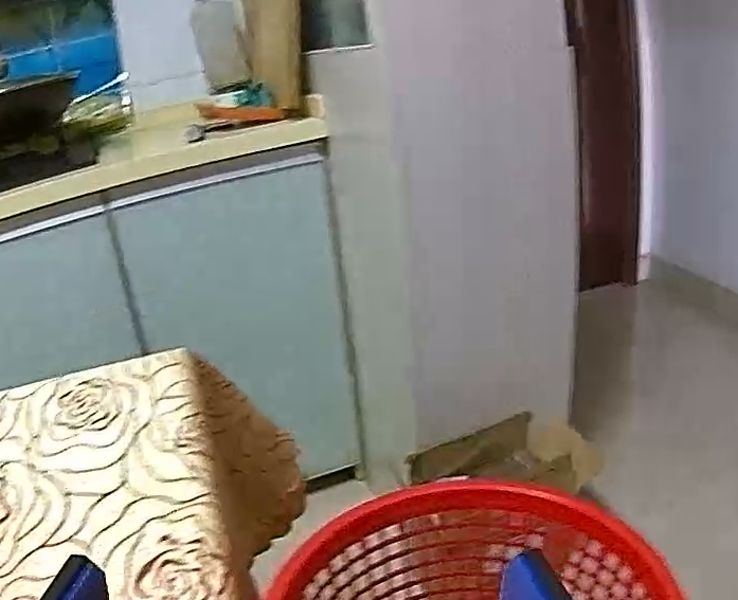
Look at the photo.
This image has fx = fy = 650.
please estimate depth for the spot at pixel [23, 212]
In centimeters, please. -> 95.2
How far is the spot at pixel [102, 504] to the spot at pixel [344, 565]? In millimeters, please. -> 153
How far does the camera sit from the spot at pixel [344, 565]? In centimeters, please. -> 33.8
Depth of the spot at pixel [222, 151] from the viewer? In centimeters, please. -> 105.7
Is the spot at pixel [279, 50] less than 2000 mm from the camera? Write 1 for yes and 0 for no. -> 1
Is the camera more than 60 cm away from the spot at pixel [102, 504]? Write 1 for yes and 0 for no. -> 0
